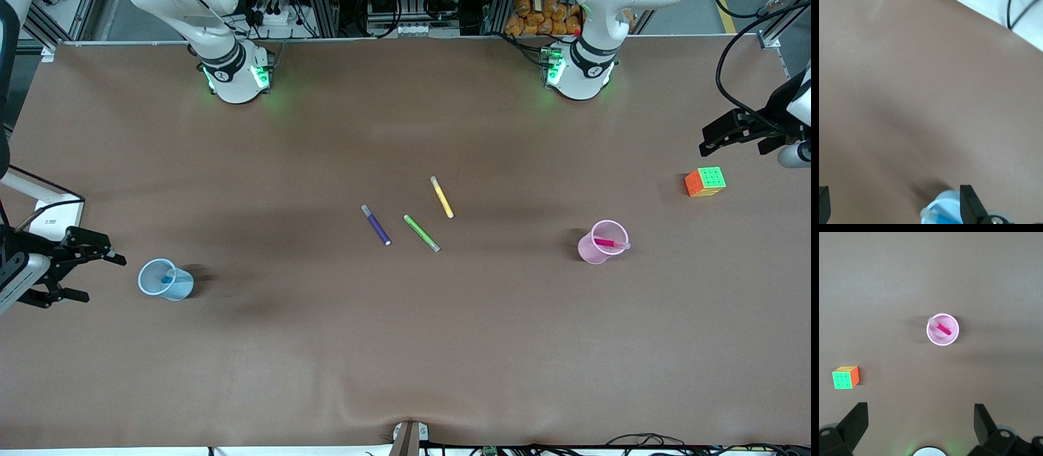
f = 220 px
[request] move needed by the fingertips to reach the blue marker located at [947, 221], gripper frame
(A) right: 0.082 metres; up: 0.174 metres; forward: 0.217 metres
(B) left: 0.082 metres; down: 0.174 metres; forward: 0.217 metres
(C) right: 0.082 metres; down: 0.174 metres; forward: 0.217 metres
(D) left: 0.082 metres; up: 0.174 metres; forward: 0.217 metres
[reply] C
